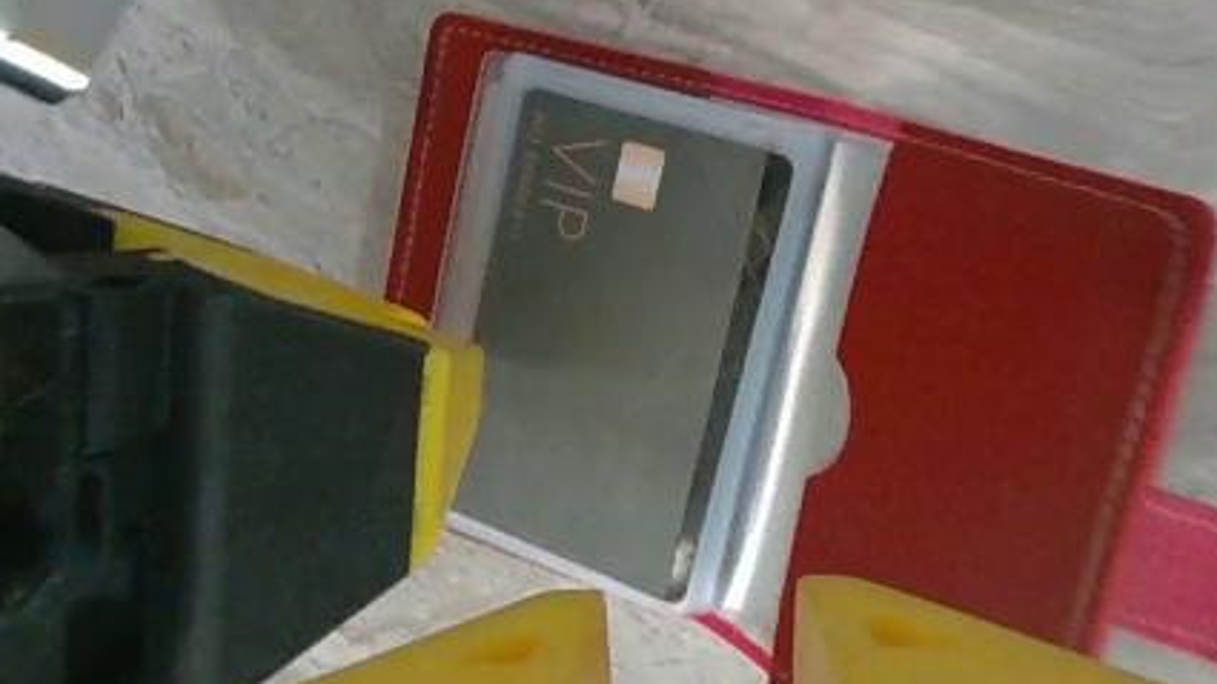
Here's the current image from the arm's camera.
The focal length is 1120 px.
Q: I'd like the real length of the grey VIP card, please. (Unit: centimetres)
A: 8.5 cm
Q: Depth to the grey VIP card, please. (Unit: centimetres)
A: 20.4 cm
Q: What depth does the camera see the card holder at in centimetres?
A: 18.2 cm
